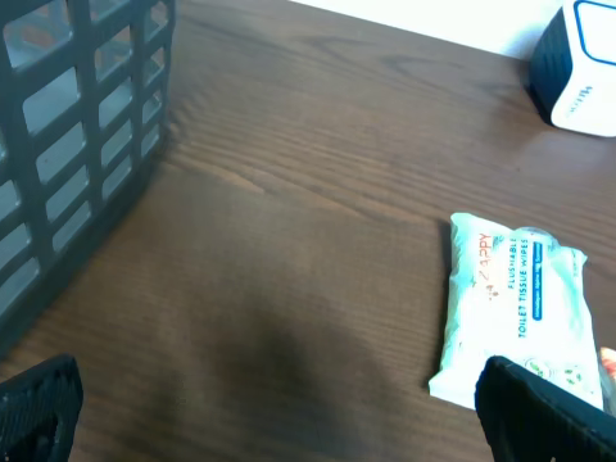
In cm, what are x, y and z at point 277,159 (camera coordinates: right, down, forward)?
(-2.4, -5.5, 32.3)

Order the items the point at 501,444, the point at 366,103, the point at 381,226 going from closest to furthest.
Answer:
the point at 501,444 → the point at 381,226 → the point at 366,103

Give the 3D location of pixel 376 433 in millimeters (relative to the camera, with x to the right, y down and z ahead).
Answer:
(33, 100, 207)

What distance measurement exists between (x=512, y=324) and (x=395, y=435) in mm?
88

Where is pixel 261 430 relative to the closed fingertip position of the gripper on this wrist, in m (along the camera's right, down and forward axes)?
(-0.014, 0.061, 0.101)

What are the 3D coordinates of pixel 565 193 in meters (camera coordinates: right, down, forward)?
(0.221, -0.033, 0.375)

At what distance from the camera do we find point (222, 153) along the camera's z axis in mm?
314

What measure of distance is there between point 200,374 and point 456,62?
0.465 meters

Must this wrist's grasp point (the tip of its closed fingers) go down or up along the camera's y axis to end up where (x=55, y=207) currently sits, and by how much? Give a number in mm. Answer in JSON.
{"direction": "up", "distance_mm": 44}

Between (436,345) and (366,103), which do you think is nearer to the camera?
(436,345)

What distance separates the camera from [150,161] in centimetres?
26.8

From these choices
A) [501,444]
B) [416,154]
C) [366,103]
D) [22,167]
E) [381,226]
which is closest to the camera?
[501,444]

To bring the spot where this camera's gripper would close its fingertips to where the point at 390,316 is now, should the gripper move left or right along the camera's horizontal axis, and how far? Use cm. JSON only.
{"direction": "right", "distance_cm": 5.7}

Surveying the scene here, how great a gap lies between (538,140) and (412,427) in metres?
0.332

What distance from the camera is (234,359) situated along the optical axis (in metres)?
0.214

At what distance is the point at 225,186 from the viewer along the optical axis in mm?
292

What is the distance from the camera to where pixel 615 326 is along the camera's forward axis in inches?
11.27

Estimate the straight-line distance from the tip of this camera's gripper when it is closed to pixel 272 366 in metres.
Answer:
0.128

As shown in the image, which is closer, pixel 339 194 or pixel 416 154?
pixel 339 194

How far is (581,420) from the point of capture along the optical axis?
0.220ft

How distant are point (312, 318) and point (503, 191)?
8.45 inches

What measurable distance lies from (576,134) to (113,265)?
0.462 m

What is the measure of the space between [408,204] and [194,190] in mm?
159

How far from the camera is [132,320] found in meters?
0.215

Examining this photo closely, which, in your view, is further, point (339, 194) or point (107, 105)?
point (339, 194)

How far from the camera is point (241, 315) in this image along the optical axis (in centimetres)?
23.1

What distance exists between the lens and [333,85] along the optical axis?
0.412 metres
